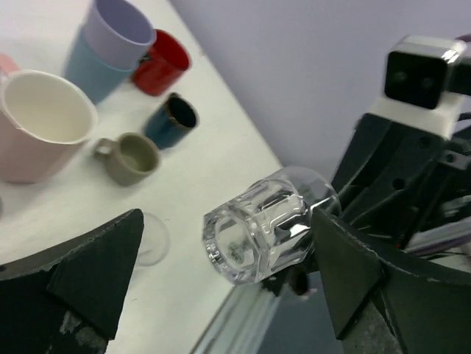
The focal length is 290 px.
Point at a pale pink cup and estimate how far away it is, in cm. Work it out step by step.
Location: (48, 117)
Edge pixels: (48, 74), (48, 177)
Size in pixels = 177 - 74 = 103 px
Actual size ≈ 11.1 cm
Distance = focal length · actual size / size in pixels = 290 · 11.1 / 103 = 31.3 cm
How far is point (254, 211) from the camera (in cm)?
16.3
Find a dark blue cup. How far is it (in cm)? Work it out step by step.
Location: (159, 125)
Edge pixels: (157, 110), (184, 135)
Size in pixels = √((184 - 157)² + (135 - 110)²) = 37 px
Actual size ≈ 5.7 cm
Distance = focal length · actual size / size in pixels = 290 · 5.7 / 37 = 44.7 cm
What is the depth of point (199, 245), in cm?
46.9
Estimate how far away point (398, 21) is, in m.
0.618
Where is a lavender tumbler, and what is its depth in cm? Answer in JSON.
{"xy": [105, 33], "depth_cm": 32.7}
